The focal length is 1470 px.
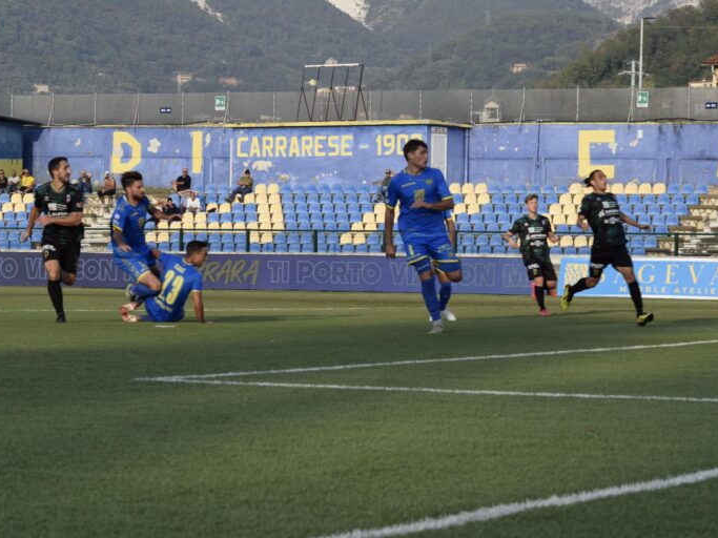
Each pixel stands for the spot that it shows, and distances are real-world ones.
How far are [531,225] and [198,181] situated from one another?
32.3 metres

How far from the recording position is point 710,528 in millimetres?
5388

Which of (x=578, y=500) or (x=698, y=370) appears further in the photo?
(x=698, y=370)

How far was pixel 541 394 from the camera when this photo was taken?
31.1 ft

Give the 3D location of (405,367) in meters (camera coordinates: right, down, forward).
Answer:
(0.36, 0.76, 11.40)

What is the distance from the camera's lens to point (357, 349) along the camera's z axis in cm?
1323

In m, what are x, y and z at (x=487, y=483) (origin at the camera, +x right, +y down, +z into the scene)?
(0.54, 0.91, 6.21)

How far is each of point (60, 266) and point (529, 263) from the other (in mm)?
7759

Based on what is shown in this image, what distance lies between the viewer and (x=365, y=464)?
6.65 meters

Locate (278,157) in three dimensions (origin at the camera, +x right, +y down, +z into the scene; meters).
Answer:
(-2.79, -3.86, 50.78)

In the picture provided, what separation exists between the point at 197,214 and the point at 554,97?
1456cm

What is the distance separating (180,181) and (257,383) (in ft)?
118

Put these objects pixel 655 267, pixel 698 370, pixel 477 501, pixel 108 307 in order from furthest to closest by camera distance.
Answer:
pixel 655 267 > pixel 108 307 > pixel 698 370 > pixel 477 501

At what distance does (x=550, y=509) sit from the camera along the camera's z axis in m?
5.69

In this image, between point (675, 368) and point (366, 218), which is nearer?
point (675, 368)

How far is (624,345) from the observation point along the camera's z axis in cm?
1417

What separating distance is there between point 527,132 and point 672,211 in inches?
406

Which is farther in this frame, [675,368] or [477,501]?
[675,368]

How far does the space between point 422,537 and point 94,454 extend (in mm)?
2209

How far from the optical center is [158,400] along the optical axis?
29.2 ft

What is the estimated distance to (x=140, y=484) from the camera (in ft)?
20.0

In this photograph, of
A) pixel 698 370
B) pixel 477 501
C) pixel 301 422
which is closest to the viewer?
pixel 477 501

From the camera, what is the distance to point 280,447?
23.4ft
